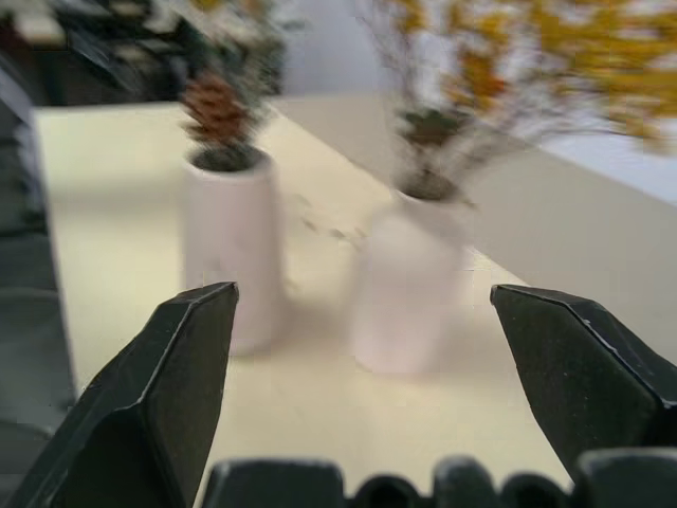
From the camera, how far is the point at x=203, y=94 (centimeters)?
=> roughly 23.2 centimeters
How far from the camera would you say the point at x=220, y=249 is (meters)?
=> roughly 0.260 meters
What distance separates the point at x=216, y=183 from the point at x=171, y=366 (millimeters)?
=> roughly 191 millimeters
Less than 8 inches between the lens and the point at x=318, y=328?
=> no
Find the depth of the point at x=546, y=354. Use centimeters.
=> roughly 8.1 centimeters
